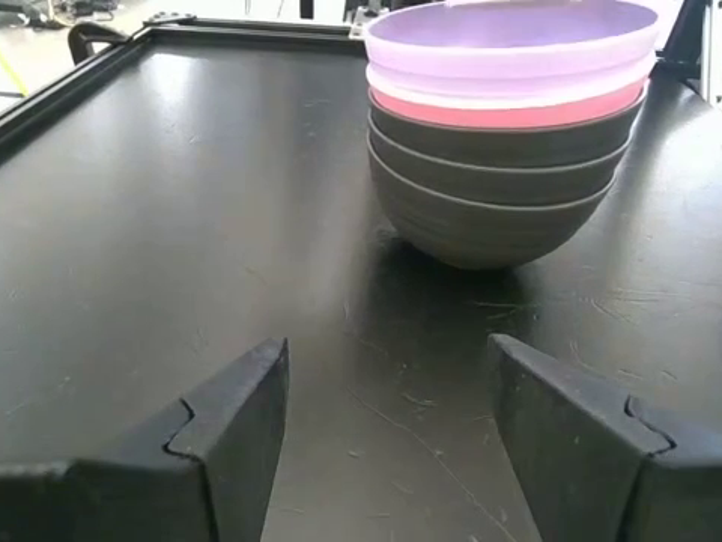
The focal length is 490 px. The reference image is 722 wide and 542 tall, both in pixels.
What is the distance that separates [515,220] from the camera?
0.260m

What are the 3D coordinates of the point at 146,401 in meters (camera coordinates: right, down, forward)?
(-0.109, 0.066, 0.242)

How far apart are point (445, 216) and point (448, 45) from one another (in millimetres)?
145

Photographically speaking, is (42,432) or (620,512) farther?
(42,432)

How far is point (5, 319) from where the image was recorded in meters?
0.278

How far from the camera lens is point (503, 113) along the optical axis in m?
0.233

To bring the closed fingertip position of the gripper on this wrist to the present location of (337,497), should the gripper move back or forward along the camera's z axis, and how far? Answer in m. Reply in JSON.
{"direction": "forward", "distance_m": 0.101}

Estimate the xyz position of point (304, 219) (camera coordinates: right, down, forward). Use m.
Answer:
(-0.043, -0.040, 0.372)

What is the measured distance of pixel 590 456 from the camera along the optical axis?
6.9 cm

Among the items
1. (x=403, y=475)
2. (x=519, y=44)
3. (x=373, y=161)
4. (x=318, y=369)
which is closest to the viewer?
(x=403, y=475)

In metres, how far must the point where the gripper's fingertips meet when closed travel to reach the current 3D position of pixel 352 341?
0.172

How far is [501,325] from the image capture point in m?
0.296

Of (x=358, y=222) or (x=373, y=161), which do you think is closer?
(x=373, y=161)

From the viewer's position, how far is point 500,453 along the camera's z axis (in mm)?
231

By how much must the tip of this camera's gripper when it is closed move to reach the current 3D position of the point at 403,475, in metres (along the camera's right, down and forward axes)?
(0.013, 0.073, 0.111)

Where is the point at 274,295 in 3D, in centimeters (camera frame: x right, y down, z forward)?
(-5.5, 1.6, 30.5)

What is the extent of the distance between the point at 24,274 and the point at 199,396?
0.303 m

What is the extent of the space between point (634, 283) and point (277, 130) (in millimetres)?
345

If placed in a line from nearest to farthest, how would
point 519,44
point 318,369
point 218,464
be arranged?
point 218,464, point 318,369, point 519,44

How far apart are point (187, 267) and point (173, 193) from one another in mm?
99

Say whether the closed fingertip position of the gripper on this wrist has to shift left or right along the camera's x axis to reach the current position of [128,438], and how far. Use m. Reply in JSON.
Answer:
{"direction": "left", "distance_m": 0.037}

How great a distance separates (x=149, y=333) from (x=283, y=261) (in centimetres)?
9.9

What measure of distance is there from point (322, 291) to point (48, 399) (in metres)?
0.160

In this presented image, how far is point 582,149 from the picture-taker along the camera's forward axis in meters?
0.241

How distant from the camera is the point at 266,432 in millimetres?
86

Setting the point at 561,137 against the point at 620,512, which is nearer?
the point at 620,512

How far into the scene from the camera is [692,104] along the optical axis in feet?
1.946
